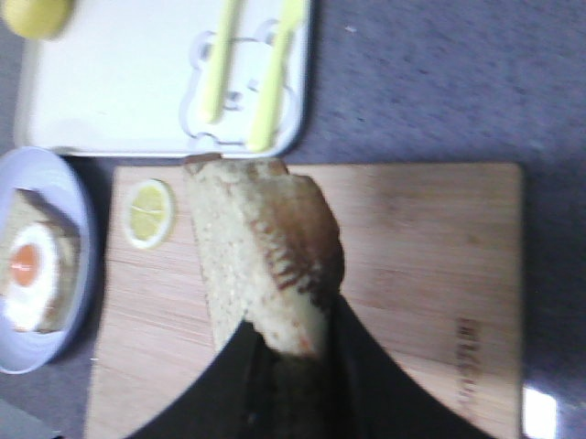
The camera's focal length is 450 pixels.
farther from viewpoint the spot at (186, 131) vs the spot at (419, 78): The spot at (186, 131).
lens-to-spot at (198, 373) distance: 0.329 m.
the spot at (472, 310) distance from lens: 0.241 m.
the spot at (233, 95) z-depth: 0.371 m.
3D distance between the spot at (431, 321) and the spot at (419, 78): 0.153 m.
